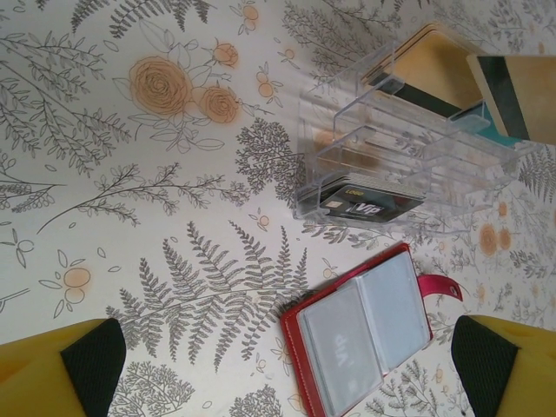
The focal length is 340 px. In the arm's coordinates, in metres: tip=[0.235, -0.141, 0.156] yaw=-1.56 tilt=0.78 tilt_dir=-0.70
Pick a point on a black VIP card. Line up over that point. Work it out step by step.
Black VIP card: at (358, 203)
Spot straight below the gripper: (163, 286)
Error right in the image ≈ 0.135 m
Error up in the image ≈ 0.056 m
Image right, in the arm's axes = (cos(yaw), sin(yaw)) = (cos(-1.56), sin(-1.56)) = (0.011, -1.000)
Image up, in the arm's axes = (-sin(yaw), cos(yaw)) = (1.000, 0.011)
Move = error right × image right + error up × image up = 0.135 × (0.011, -1.000) + 0.056 × (1.000, 0.011) = (0.057, -0.134) m
Target = tip + move = (0.235, -0.141) + (0.057, -0.134) = (0.292, -0.275) m
Length of the move = √(0.057² + (-0.134)²) = 0.146 m
Lined up before the move (within 0.02 m)? 0.146 ≥ 0.02, so no
